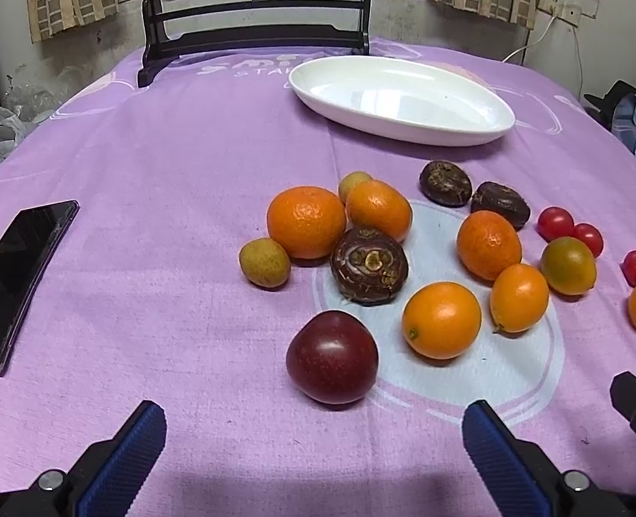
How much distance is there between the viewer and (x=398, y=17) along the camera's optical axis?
0.977m

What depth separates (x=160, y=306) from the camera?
7.40 inches

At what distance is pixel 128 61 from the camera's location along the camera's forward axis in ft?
1.831

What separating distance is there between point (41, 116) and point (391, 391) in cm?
152.9

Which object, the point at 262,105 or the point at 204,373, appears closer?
the point at 204,373

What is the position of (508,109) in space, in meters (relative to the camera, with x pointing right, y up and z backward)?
(0.221, 0.181, -0.356)

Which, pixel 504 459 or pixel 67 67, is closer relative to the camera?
pixel 504 459

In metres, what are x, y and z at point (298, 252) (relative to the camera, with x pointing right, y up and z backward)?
(-0.011, 0.003, -0.201)

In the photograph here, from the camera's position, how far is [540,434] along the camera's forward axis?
0.138 meters

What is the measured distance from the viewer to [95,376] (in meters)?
0.155

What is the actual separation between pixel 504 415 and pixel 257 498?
4.81 inches

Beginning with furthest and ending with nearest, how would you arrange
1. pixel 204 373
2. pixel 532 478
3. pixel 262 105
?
pixel 262 105 > pixel 204 373 > pixel 532 478

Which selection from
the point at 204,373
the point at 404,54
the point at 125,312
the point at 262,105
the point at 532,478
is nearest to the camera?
the point at 532,478

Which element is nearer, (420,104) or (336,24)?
(420,104)

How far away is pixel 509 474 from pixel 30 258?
300mm

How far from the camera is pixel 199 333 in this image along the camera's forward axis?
0.177 metres

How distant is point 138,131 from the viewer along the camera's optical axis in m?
0.338

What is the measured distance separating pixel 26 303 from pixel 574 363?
0.348m

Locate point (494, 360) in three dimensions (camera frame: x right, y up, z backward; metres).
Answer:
(0.093, -0.051, -0.168)

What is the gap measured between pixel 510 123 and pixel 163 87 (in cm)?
44.1

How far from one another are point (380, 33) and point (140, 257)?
1159 millimetres

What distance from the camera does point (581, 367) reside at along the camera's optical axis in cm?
16.6

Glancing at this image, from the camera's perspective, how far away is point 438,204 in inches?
10.34
